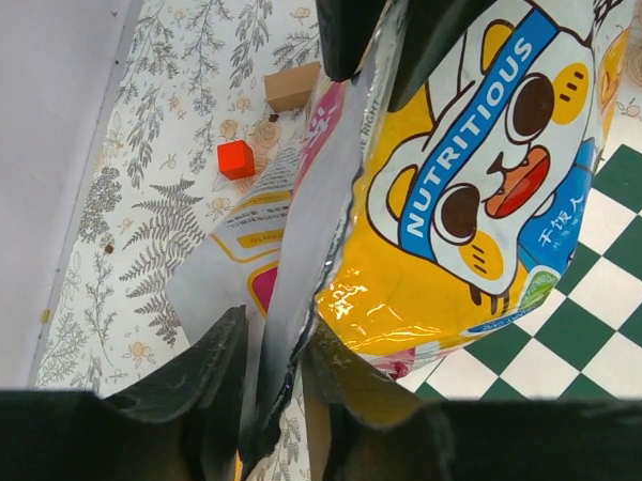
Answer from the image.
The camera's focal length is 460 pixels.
Operator: How far are the pincers' tips from the wooden block at pixel (x=288, y=84)? (in centimeters) No need to be exact.
Robot: 30 cm, roughly.
